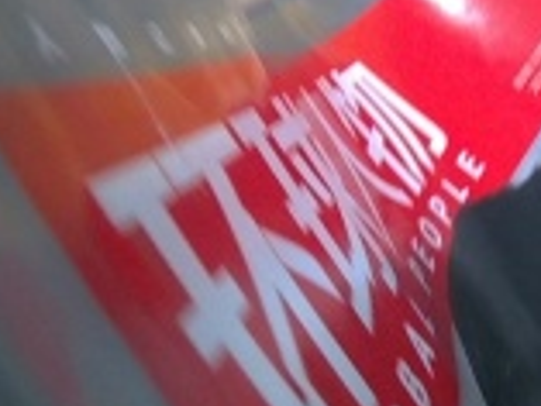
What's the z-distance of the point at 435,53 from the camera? 16.9 centimetres or so.
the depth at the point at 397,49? Its depth is about 16.9 centimetres.
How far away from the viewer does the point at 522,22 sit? About 16.9 centimetres.
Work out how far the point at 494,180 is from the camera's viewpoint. Around 15.8 centimetres.
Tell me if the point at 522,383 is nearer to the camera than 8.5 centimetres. No
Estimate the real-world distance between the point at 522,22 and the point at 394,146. Approximately 4.6 centimetres.
